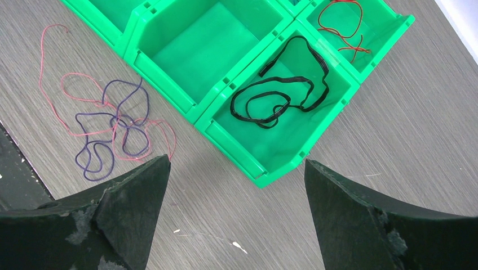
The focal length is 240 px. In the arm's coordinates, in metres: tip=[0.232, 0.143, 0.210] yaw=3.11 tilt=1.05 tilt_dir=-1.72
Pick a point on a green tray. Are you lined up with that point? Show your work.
Green tray: pixel (268, 152)
Spot straight below the gripper: (210, 169)
Offset right in the picture ~ 0.083 m
Offset up in the picture ~ 0.026 m
Picture right, in the arm's axes = (cos(yaw), sin(yaw)) = (cos(3.11), sin(3.11)) = (-1.000, 0.032)
Picture up, in the arm's axes = (-sin(yaw), cos(yaw)) = (-0.032, -1.000)
Move = offset right * picture right + offset up * picture up = 0.083 * (-1.000, 0.032) + 0.026 * (-0.032, -1.000) = (-0.084, -0.023) m
New position = tip + move = (0.232, 0.143) + (-0.084, -0.023) = (0.148, 0.120) m
Length of the move = sqrt((-0.084)**2 + (-0.023)**2) = 0.087 m
Lined up (within 0.02 m)? 0.087 >= 0.02, so no
